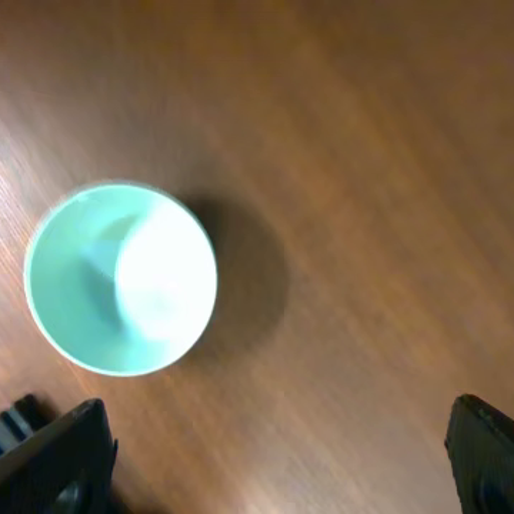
[request] Side of the teal bowl at 120,266 with respect to the end effector: left or right?
[reply] Left
[request] Please estimate how far the teal bowl at 120,266 lies ahead of the gripper tips along its pointing axis. Roughly is fine.
[reply] Approximately 227 millimetres
